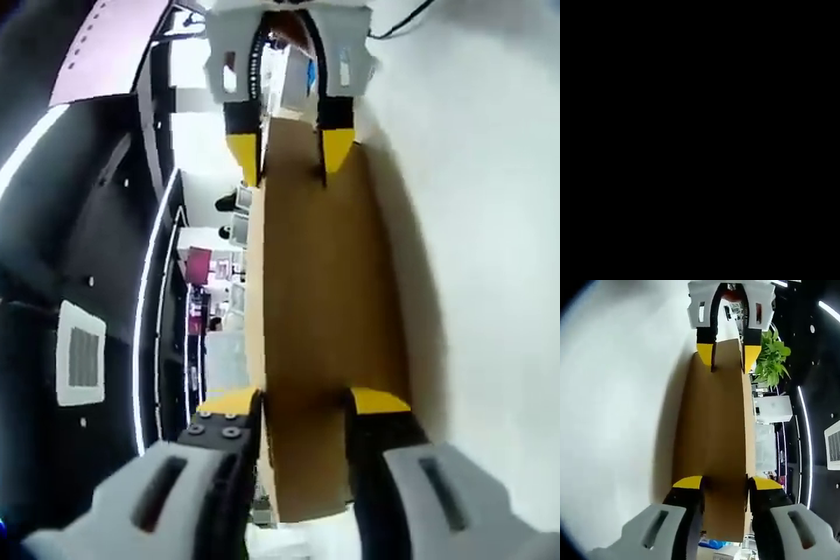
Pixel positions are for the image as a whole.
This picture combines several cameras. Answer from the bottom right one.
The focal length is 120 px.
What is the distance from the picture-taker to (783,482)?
2414 mm

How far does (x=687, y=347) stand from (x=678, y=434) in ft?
0.568

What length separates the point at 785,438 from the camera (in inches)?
180.55

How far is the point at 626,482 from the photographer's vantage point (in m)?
0.093

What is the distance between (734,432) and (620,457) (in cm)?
11.6

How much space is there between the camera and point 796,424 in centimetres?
420.9

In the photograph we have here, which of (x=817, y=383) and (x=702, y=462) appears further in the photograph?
(x=817, y=383)

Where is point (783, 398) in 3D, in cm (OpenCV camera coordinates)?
(352.4, -97.4, 431.1)

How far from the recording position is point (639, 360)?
0.119 meters

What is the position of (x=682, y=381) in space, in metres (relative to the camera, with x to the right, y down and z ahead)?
(-0.031, -0.064, 0.198)

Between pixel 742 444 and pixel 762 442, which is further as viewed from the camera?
pixel 762 442

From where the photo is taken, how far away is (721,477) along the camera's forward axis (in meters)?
0.108

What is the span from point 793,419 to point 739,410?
581.5 cm

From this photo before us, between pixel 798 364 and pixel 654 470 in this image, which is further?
pixel 798 364

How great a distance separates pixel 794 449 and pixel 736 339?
19.745 feet

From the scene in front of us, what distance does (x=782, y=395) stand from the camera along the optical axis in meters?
4.357

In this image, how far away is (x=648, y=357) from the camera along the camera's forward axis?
0.133 m
